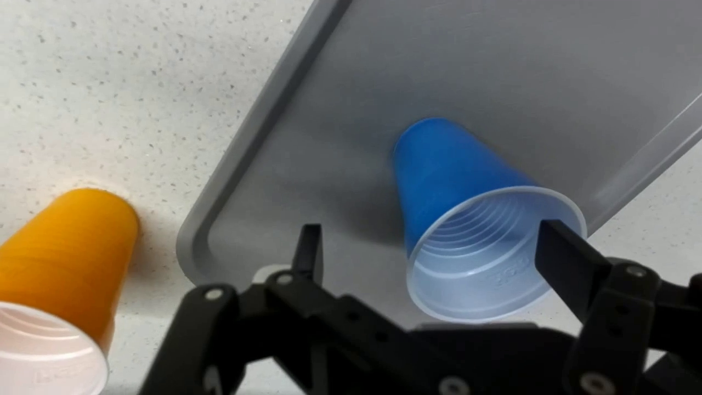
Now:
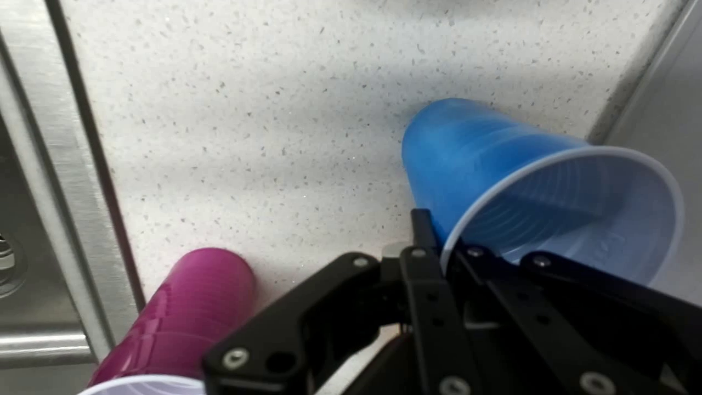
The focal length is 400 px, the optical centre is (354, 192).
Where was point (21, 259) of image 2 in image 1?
out of view
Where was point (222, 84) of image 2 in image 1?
out of view
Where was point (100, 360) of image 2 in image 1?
out of view
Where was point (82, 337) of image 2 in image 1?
out of view
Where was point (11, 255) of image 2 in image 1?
out of view
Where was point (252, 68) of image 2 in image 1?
out of view
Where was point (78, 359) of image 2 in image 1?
out of view
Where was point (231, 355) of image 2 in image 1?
on the gripper
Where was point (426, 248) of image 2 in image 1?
on the gripper
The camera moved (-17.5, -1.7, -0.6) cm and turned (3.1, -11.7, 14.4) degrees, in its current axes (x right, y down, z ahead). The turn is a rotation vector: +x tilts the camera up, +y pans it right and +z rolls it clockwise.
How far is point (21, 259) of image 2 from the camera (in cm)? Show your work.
Same point in image 1: out of view, so can't triangulate
Depth ≈ 41.9 cm
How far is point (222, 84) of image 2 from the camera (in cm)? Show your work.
Same point in image 1: out of view, so can't triangulate
Depth ≈ 22.9 cm
